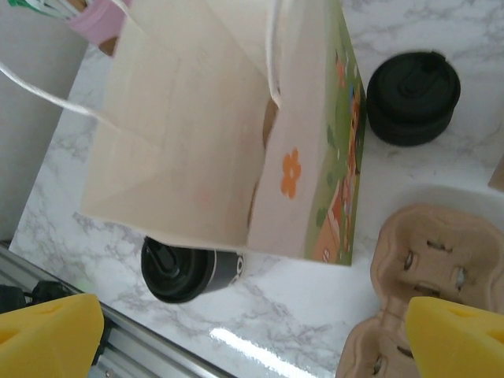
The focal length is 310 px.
(1) does the tool need to go right to center on the black-lidded cup near (x=177, y=273)
Solution: No.
(2) How far is the fingertip position from the bag near (x=179, y=167)? Answer in a sentence.
Solution: The fingertips are 18.0 cm from the bag near (x=179, y=167).
(3) Forward gap along the approach axis between gripper tips and the black-lidded cup near (x=177, y=273)? Tell me briefly.
Solution: 17.5 cm forward.
